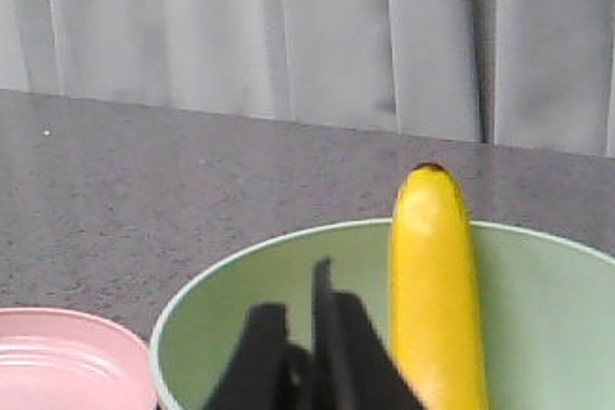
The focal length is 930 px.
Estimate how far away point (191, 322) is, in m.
0.385
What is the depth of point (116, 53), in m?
1.056
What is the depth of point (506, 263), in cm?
42.8
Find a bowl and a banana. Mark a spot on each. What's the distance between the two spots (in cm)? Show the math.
Bowl: at (591, 350), depth ≈ 39.5 cm
Banana: at (436, 341), depth ≈ 38.4 cm
Gap across the image ≈ 6.7 cm
Depth gap = 39.5 - 38.4 = 1.1 cm
Total distance = √(gap across the image² + depth gap²) = √(6.7² + 1.1²) = 6.8 cm
